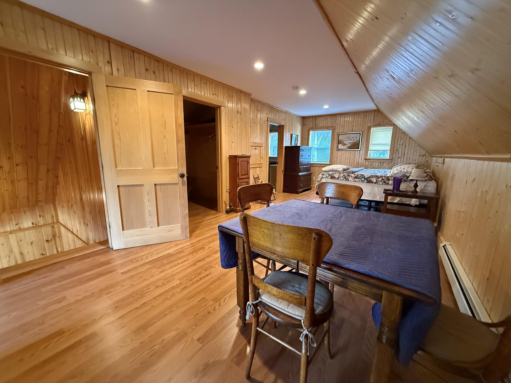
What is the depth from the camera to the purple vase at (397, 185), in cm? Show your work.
Edge pixels: (397, 176), (396, 192)
Real span across the view ≈ 30.0 cm
Span in the image = √((397 − 396)² + (192 − 176)²) = 16 px
Focal length ≈ 210 px
Distance from the camera = focal length × real span ÷ span in the image = 210 × 30.0 ÷ 16 = 393.8 cm
